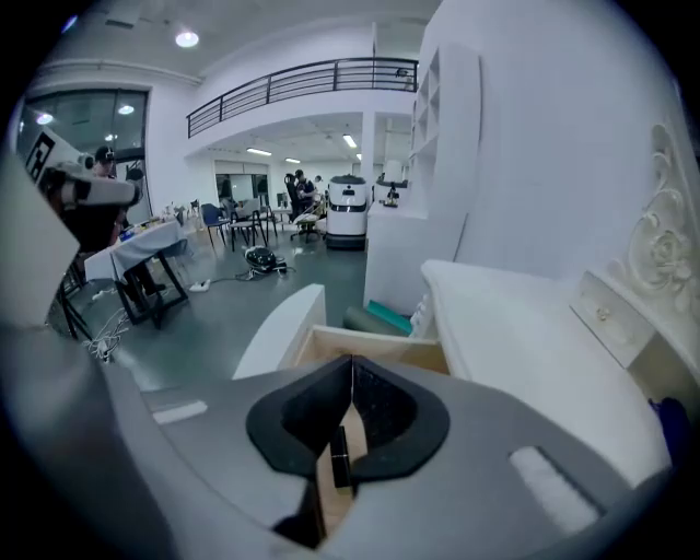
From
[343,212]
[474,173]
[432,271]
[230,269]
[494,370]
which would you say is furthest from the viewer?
[343,212]

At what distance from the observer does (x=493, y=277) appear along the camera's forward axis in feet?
0.88

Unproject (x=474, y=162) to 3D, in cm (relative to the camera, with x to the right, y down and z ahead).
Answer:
(68.3, -64.0, 68.7)

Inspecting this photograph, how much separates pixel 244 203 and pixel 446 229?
2969 mm

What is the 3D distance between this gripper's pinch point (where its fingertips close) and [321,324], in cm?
19.2

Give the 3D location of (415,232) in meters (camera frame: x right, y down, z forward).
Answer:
(0.382, -0.267, 0.955)

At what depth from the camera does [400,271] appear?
3.607 ft

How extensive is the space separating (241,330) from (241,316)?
0.17 m

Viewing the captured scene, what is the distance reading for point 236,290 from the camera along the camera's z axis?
1436 millimetres

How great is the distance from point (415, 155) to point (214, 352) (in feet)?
7.44

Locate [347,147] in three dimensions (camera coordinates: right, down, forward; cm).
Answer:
(-15.4, -349.8, 377.9)

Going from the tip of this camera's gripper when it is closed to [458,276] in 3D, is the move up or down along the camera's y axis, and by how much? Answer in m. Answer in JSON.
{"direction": "up", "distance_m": 0.052}

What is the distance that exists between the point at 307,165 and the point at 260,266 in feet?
12.84

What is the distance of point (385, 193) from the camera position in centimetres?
220.8

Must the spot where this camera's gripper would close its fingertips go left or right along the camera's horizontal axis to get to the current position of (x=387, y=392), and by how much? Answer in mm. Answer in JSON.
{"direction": "right", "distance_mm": 25}

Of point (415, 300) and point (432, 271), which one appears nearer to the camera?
point (432, 271)

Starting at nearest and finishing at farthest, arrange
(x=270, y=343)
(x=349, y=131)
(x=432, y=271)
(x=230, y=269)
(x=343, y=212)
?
(x=270, y=343) < (x=432, y=271) < (x=230, y=269) < (x=343, y=212) < (x=349, y=131)

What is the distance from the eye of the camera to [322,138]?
3.70 m

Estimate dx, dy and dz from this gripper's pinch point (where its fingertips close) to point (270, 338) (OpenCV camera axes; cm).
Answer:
(-9.3, 2.3, 7.3)

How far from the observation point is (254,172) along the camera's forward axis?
4.06m

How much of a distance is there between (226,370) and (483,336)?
1.18 meters

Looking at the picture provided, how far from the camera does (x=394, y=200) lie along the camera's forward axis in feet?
4.38

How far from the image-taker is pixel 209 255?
214.8 cm

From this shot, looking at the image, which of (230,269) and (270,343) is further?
(230,269)

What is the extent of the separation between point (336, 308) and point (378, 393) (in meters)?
1.28

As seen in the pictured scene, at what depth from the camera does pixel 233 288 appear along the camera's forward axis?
1459mm
